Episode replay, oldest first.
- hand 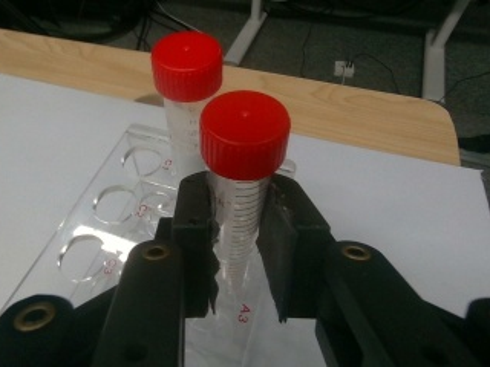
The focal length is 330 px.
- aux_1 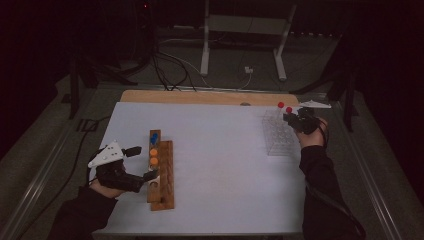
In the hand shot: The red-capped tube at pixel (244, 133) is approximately 0.7 in in width.
